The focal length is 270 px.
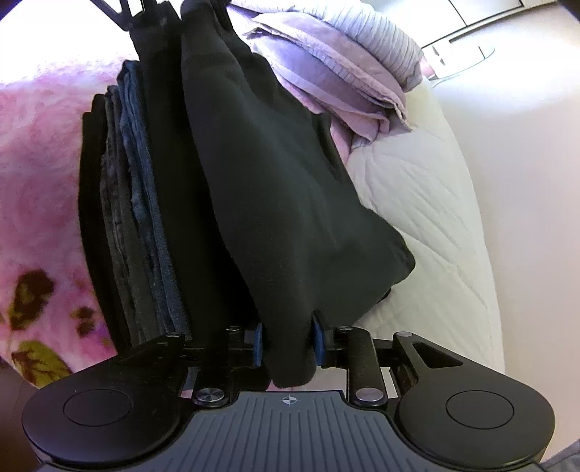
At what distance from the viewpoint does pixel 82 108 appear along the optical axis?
249mm

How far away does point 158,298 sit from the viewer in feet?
0.572

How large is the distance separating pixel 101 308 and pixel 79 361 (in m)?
0.053

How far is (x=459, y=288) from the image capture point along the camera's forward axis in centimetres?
31.0

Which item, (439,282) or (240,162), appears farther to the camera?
(439,282)

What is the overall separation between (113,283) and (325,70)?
0.676m

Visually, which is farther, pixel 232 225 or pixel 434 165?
pixel 434 165

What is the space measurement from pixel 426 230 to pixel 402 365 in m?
0.385

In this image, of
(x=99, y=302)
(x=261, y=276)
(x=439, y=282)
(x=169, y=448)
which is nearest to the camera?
(x=169, y=448)

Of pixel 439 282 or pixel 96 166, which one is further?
pixel 439 282

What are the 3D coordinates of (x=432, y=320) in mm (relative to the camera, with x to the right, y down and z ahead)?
(193, 90, 297)

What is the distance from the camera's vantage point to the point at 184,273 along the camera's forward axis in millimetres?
156

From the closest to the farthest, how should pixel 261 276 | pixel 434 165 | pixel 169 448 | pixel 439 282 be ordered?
1. pixel 169 448
2. pixel 261 276
3. pixel 439 282
4. pixel 434 165

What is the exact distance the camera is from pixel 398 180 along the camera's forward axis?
0.505 meters

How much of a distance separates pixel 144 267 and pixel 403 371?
0.587 ft

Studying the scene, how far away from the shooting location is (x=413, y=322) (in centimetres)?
30.5

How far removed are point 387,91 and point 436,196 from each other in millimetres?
337

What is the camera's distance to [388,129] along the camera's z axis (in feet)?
2.103

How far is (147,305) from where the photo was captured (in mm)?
179

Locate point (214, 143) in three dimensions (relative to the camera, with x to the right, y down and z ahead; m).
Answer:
(-0.035, -0.056, 0.129)

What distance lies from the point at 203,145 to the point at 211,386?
0.380ft

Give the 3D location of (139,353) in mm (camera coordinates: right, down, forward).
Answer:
(-44, 32, 71)

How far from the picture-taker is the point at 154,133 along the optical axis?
0.150 m
